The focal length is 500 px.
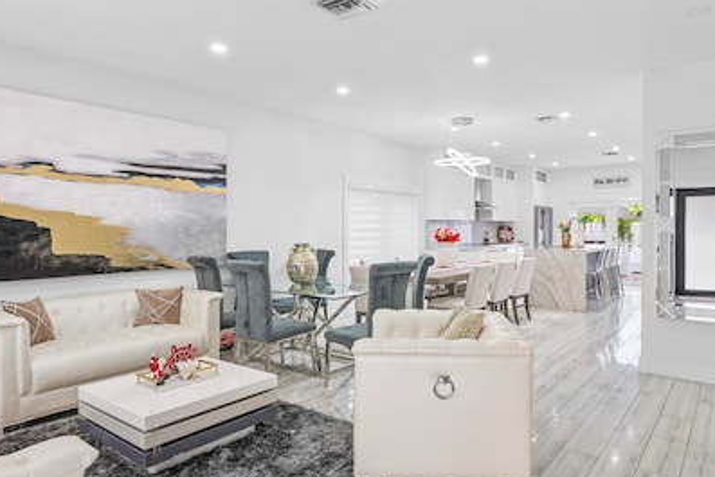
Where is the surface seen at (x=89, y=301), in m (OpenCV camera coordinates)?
(-2.15, 0.50, 4.37)

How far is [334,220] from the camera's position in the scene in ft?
22.4

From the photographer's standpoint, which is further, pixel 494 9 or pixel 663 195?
pixel 663 195

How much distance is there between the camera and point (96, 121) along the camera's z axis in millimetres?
4562

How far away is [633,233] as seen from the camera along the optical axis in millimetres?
11308

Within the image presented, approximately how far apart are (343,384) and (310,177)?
3.06 metres

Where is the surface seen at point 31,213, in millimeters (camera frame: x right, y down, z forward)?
(-2497, -205, 4201)

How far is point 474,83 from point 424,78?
21.1 inches

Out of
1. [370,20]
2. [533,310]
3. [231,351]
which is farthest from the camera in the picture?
[533,310]

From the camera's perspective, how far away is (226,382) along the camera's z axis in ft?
10.3

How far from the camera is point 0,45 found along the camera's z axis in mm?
4093

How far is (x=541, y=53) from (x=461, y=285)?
3603mm

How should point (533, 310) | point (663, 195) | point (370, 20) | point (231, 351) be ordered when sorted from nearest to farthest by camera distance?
point (370, 20)
point (663, 195)
point (231, 351)
point (533, 310)

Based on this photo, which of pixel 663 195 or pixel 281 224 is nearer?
pixel 663 195

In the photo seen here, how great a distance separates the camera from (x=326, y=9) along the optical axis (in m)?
3.29

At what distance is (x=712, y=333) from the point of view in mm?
3954

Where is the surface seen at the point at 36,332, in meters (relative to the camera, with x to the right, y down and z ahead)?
(-2.27, 0.66, 3.92)

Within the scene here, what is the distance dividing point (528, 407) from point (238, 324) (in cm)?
284

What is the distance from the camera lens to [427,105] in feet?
18.5

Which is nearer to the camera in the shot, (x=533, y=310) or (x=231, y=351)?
(x=231, y=351)

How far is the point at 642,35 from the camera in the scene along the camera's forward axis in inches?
136

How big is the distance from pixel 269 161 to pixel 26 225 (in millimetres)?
2514

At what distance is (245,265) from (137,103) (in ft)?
6.48
